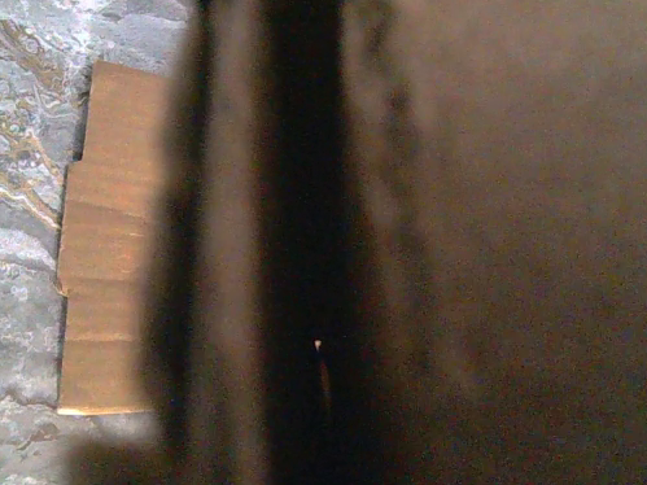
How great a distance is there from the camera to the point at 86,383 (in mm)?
215

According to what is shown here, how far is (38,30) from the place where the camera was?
0.21 metres

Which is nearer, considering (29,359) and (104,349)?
(29,359)

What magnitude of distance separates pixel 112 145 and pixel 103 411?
0.12 meters

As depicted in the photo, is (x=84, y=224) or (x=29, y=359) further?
(x=84, y=224)

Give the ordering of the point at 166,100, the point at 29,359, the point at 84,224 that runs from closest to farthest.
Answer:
the point at 29,359
the point at 84,224
the point at 166,100

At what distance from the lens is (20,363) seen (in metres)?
0.20

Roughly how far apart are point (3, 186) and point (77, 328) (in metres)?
0.06

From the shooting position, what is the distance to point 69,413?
0.686ft

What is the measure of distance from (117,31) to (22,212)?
0.320ft

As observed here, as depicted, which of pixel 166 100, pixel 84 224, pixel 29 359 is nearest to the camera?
pixel 29 359

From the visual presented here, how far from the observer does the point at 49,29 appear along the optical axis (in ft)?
0.70

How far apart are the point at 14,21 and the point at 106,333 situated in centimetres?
13.3

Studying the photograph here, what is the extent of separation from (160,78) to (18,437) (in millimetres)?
172

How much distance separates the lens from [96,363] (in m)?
0.22

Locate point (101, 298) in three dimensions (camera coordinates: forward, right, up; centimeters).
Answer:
(22.3, -9.7, -2.5)

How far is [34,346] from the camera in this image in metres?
0.20

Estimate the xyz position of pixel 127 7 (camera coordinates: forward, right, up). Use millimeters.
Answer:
(245, -94, 113)

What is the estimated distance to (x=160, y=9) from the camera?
259 mm

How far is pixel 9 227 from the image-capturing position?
7.73 inches

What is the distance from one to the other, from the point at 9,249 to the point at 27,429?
2.78 inches

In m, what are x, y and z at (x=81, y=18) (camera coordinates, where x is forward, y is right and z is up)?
(0.225, -0.107, 0.098)
